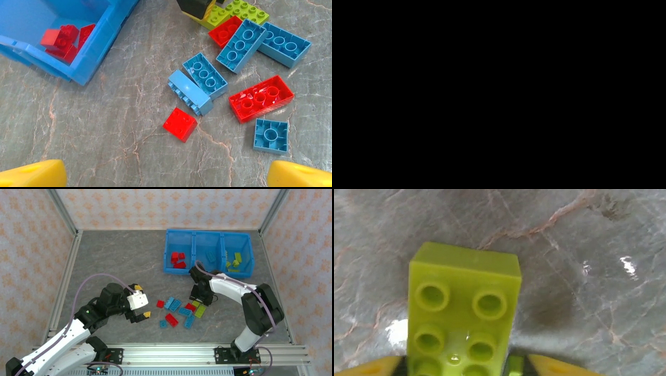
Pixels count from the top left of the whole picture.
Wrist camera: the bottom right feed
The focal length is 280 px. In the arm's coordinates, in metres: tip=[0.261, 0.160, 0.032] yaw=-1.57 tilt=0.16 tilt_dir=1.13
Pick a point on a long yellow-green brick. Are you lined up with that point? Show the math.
Long yellow-green brick: at (462, 308)
Where the gripper would land: (464, 367)
Gap right in the picture ≈ -0.001 m
Gap up in the picture ≈ 0.025 m
Picture right, in the arm's axes = (cos(yaw), sin(yaw)) = (cos(-1.57), sin(-1.57)) = (0.001, -1.000)
Picture up, in the arm's axes = (-sin(yaw), cos(yaw)) = (1.000, 0.001)
Move = gap right × picture right + gap up × picture up = -0.001 × (0.001, -1.000) + 0.025 × (1.000, 0.001) = (0.025, 0.001) m
New position = tip + move = (0.261, 0.160) + (0.025, 0.001) = (0.286, 0.161) m
Length of the move = √(0.025² + 0.001²) = 0.025 m
Lined up (within 0.02 m)? 0.025 ≥ 0.02, so no
